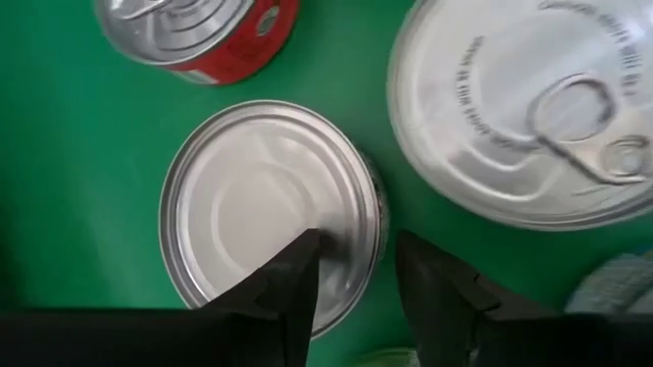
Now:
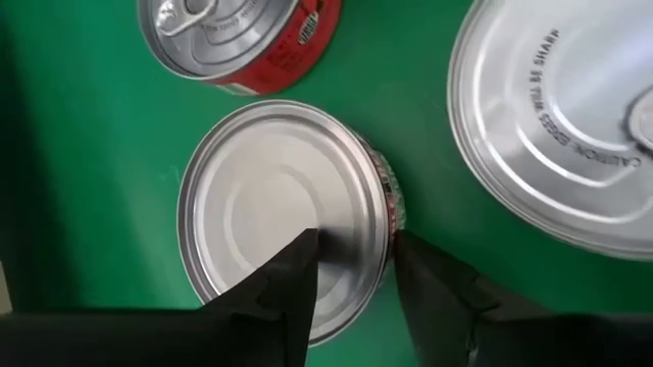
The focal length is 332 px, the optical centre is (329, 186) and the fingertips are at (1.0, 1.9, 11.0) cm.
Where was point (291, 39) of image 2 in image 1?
[250, 30]
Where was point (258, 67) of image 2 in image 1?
[217, 56]
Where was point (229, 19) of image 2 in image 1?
[189, 7]
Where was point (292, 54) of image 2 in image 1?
[251, 45]
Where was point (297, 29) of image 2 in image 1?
[256, 21]
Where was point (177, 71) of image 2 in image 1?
[133, 55]
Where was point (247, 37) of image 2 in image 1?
[207, 25]
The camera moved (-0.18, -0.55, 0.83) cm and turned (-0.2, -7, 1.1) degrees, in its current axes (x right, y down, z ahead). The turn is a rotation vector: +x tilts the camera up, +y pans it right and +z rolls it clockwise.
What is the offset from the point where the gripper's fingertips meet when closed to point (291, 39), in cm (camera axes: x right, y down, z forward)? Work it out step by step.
Same point in image 1: (250, 30)
Lens distortion: small
Corrected for the turn = (250, 30) rotated by (0.2, 7, -1.1) degrees = (289, 33)
Disparity in y = 33 - 39 = -6 px, too small to triangulate
Depth ~ 12.0 cm
Right of the camera = (x - centre x) * depth / focal length = (291 - 329) * 12.0 / 332 = -1.4 cm
Down from the camera = (y - centre y) * depth / focal length = (39 - 186) * 12.0 / 332 = -5.3 cm
Offset = (right, down, depth) - fingertips = (-1.4, -5.3, 12.0) - (1.0, 1.9, 11.0) = (-2.4, -7.2, 1.0) cm
Between the fingers? no
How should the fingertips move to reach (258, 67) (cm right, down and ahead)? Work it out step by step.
Same point in image 1: (217, 56)
Lens distortion: small
Corrected for the turn = (217, 56) rotated by (0.2, 7, -1.1) degrees = (258, 61)
Disparity in y = 61 - 67 = -6 px, too small to triangulate
Depth ~ 12.2 cm
Right of the camera = (x - centre x) * depth / focal length = (258 - 329) * 12.2 / 332 = -2.6 cm
Down from the camera = (y - centre y) * depth / focal length = (67 - 186) * 12.2 / 332 = -4.4 cm
Offset = (right, down, depth) - fingertips = (-2.6, -4.4, 12.2) - (1.0, 1.9, 11.0) = (-3.6, -6.3, 1.2) cm
Between the fingers? no
